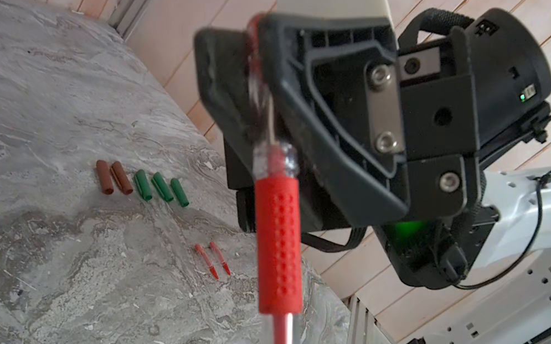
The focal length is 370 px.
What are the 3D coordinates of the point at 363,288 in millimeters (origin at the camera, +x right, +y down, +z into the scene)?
(192, 240, 775)

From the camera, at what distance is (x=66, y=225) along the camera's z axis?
35.7 centimetres

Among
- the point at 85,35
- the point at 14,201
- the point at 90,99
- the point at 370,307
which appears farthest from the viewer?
the point at 370,307

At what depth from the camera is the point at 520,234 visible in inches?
10.57

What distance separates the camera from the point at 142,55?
2.644 feet

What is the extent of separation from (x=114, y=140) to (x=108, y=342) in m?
0.275

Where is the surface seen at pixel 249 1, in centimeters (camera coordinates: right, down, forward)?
(-4.6, -28.7, 74.9)

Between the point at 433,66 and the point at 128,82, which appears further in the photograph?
the point at 128,82

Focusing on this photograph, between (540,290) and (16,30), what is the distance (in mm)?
680

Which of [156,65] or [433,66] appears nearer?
[433,66]

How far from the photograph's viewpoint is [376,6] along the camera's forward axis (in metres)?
0.136

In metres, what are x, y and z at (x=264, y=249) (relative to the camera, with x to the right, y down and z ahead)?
(-0.002, 0.017, 0.082)

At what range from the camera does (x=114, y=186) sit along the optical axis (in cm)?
44.5

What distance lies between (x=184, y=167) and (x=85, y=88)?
162 mm

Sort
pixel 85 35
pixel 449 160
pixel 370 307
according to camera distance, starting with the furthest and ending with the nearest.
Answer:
pixel 370 307 → pixel 85 35 → pixel 449 160

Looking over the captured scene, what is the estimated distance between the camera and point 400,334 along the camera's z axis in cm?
77.6

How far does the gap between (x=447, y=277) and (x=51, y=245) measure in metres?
0.321

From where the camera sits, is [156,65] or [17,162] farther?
[156,65]

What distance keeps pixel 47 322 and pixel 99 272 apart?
70mm

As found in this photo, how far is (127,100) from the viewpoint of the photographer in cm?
60.5

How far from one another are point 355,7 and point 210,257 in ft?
1.312

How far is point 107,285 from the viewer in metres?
0.342

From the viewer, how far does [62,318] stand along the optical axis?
290mm
